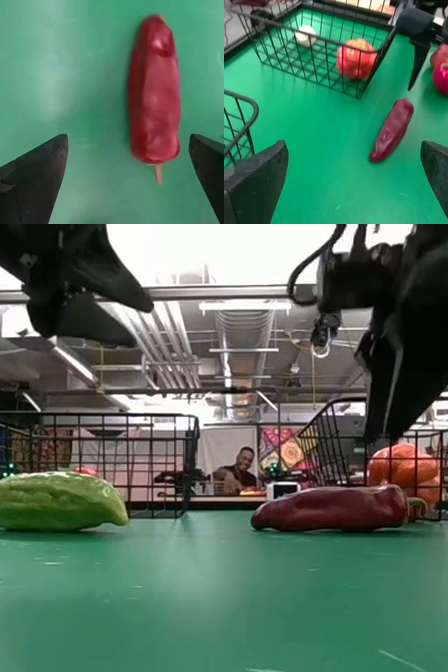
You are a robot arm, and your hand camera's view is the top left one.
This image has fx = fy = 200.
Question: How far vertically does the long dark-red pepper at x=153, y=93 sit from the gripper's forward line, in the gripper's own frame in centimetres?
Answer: 1.4 cm up

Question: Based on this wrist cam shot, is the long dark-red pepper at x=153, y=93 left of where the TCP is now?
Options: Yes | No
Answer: No

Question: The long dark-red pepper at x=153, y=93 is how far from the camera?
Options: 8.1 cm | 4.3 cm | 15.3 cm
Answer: 15.3 cm

